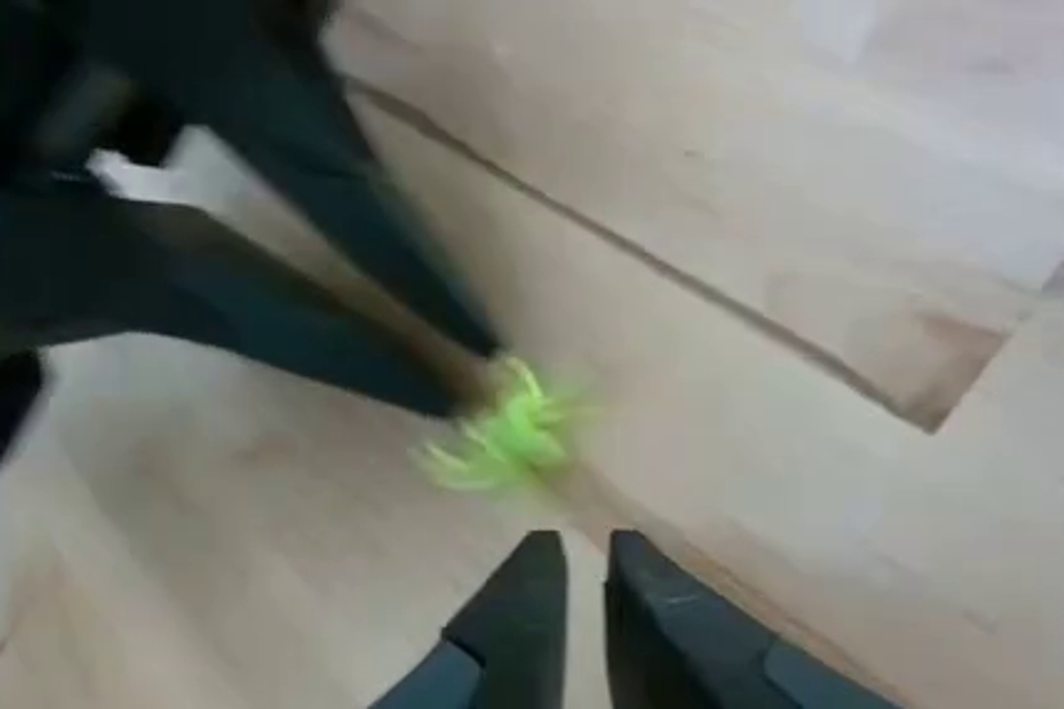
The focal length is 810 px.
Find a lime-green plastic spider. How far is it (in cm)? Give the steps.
Location: (512, 447)
Edges: (464, 489), (553, 392)
Apparent size = √((553 - 464)² + (489 - 392)²) = 132 px
Real size ≈ 2.4 cm
Distance = focal length × real size / apparent size = 810 × 2.4 / 132 = 14.7 cm
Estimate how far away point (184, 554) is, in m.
0.180
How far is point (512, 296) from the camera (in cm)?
15.2
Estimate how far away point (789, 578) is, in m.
0.121
